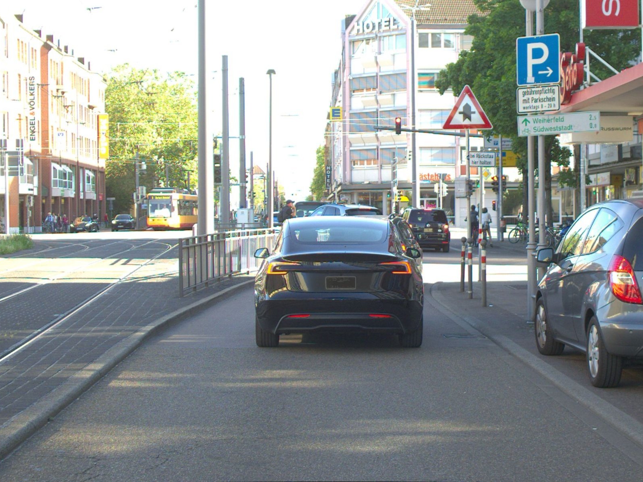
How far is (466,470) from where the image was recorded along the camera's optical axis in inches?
324

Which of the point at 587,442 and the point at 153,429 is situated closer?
the point at 587,442

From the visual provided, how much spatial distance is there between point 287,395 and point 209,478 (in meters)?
3.49

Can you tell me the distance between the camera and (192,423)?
999cm

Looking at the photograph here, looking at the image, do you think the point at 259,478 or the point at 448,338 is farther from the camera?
the point at 448,338

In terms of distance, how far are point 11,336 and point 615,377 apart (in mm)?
7716

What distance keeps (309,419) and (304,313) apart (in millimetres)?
3956

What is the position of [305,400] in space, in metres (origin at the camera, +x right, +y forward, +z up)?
(-0.13, 11.10, -1.28)

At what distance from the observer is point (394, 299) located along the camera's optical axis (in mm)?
14137

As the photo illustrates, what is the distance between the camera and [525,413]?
10.6 metres

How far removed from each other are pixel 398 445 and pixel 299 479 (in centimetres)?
130

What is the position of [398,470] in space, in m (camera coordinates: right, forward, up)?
(0.45, 8.12, -1.35)

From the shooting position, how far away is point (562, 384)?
12105mm

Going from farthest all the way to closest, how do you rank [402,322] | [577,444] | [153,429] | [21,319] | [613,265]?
1. [21,319]
2. [402,322]
3. [613,265]
4. [153,429]
5. [577,444]

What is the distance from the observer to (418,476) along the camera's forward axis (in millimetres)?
8005

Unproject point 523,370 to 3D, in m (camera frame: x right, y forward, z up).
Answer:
(1.94, 13.23, -1.24)

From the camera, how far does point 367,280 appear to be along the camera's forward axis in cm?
1421

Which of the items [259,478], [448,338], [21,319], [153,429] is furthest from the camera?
[21,319]

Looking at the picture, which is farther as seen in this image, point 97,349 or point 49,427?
point 97,349

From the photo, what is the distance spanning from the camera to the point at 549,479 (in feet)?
26.1

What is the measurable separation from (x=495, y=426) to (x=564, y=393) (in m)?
1.98

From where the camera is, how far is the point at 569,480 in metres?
7.91

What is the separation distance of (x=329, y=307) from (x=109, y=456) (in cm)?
570
